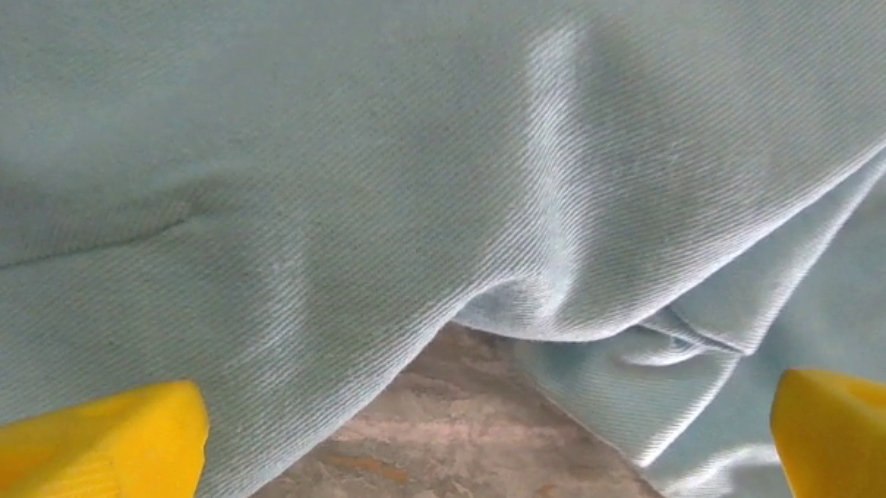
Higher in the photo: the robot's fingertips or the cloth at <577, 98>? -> the cloth at <577, 98>
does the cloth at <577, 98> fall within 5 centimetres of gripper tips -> nope
